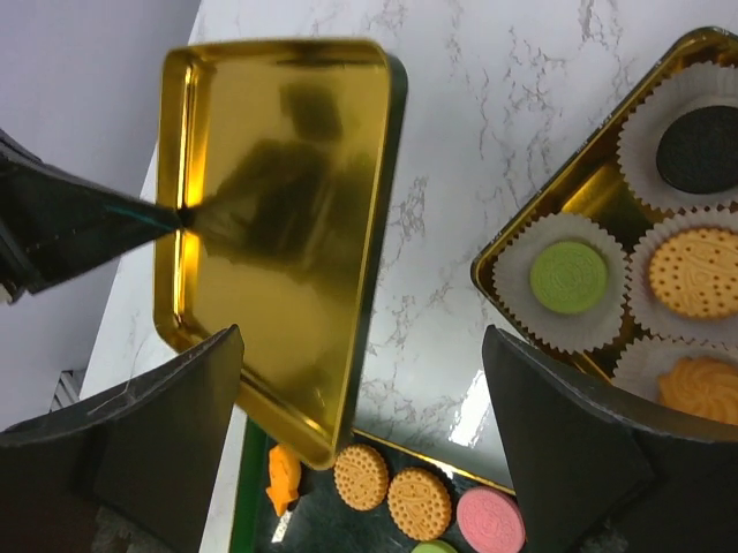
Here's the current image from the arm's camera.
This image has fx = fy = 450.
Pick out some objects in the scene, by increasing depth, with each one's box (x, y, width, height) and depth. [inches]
- swirled butter cookie: [658, 357, 80, 68]; 8.8 in
- oval beige cookie: [649, 228, 89, 91]; 9.2 in
- white paper baking cup: [618, 62, 120, 151]; 9.3 in
- black round cookie: [656, 106, 82, 89]; 9.3 in
- white paper baking cup: [627, 210, 111, 137]; 9.4 in
- white paper baking cup: [611, 338, 127, 64]; 9.5 in
- gold tray with cookies: [472, 28, 266, 373]; 9.5 in
- white paper baking cup: [494, 213, 131, 140]; 9.9 in
- green round cookie: [529, 241, 79, 74]; 10.7 in
- pink round cookie: [457, 487, 68, 66]; 11.3 in
- oval beige cookie: [387, 468, 65, 73]; 12.4 in
- gold tray with cookies: [229, 419, 298, 134]; 13.3 in
- oval beige cookie: [334, 445, 55, 67]; 13.7 in
- green tray: [229, 421, 282, 132]; 15.0 in
- orange fish-shaped cracker: [266, 445, 35, 71]; 15.3 in

